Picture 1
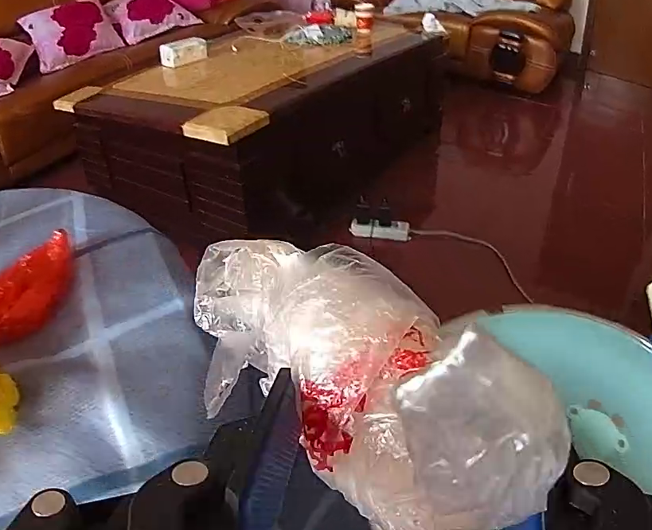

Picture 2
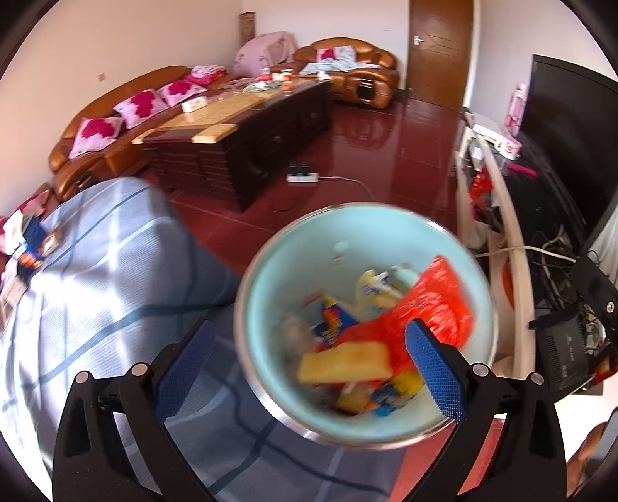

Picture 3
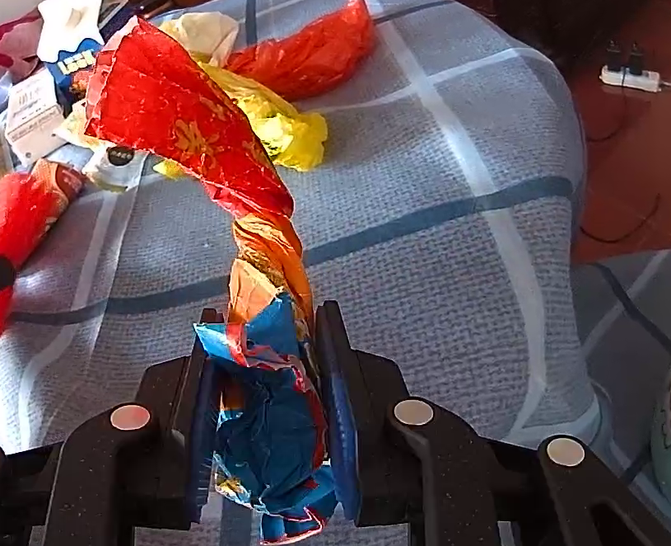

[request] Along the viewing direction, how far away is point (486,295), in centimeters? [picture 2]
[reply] 17 centimeters.
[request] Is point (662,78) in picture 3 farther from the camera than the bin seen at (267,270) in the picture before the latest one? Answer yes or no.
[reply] Yes.
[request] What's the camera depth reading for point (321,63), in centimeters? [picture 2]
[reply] 203 centimeters.
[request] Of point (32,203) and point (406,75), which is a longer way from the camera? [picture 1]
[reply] Point (406,75).
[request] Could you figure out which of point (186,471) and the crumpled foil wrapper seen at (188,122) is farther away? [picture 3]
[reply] The crumpled foil wrapper seen at (188,122).
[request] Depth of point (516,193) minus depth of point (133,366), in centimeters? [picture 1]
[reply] 134 centimeters.
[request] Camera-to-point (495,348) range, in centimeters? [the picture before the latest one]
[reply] 13 centimeters.
